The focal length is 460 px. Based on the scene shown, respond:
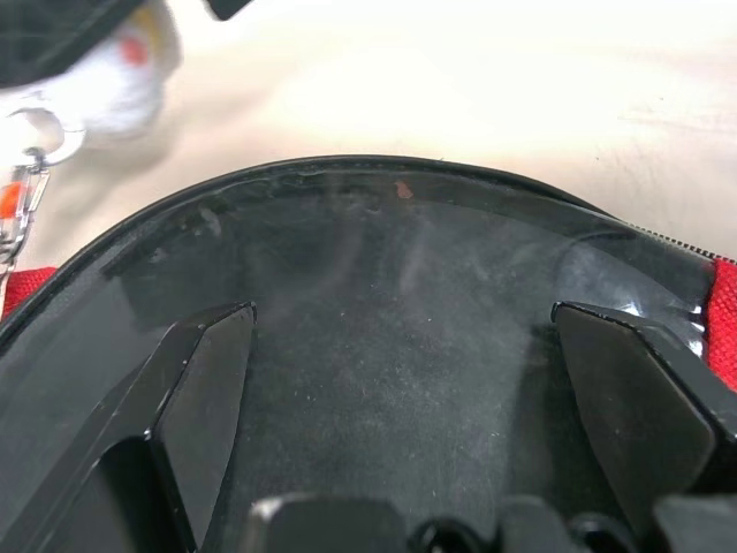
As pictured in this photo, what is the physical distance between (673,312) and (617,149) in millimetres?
78

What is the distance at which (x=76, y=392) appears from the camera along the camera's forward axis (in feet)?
0.321

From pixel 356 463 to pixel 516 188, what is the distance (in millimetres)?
84

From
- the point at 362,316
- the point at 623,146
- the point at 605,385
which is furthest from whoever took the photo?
the point at 623,146

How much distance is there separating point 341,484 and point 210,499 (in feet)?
0.090

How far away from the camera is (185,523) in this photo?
0.208 feet

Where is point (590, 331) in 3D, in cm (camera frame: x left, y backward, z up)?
(-4.4, -9.0, -1.0)

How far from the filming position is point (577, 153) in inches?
6.21

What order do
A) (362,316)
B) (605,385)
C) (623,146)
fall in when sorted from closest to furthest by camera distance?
(605,385) < (362,316) < (623,146)

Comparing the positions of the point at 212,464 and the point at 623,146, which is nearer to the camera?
the point at 212,464

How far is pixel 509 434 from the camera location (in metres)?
0.093

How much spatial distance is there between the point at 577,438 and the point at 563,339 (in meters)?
0.021

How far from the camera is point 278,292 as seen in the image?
11.5 centimetres

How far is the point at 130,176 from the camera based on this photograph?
156 millimetres

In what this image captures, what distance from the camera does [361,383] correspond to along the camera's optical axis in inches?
3.94

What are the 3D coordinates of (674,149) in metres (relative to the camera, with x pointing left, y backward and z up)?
(-0.108, -0.158, 0.047)

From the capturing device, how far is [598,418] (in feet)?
0.273

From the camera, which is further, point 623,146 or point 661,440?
point 623,146

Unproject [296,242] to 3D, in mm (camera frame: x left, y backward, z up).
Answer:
(20, -124, 10)

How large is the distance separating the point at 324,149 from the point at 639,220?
0.355 feet

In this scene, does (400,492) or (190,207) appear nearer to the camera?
(400,492)

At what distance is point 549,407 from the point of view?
0.315 ft
